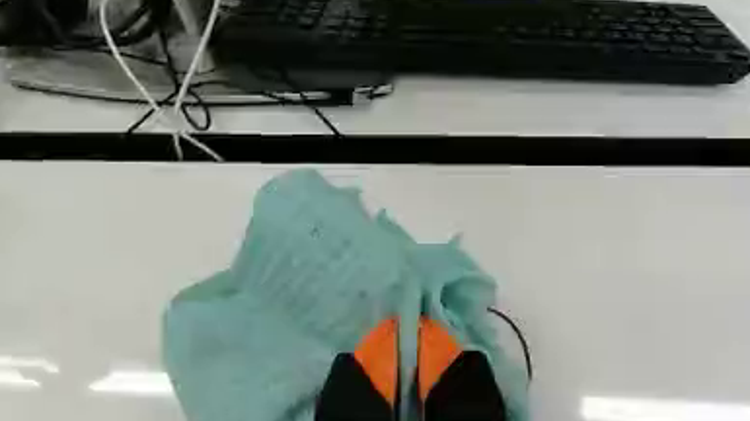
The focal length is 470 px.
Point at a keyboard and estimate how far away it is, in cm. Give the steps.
Position in the image: (495, 36)
Edge pixels: (219, 23), (747, 46)
Span in pixels = √((747 - 219)² + (46 - 23)²) = 529 px
Real span ≈ 43.4 cm
Distance from the camera = focal length · real span / span in pixels = 470 · 43.4 / 529 = 38.6 cm
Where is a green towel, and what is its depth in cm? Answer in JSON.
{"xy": [279, 293], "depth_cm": 19.6}
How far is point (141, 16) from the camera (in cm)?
34.1
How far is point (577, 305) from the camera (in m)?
0.267
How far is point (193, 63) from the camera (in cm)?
34.0
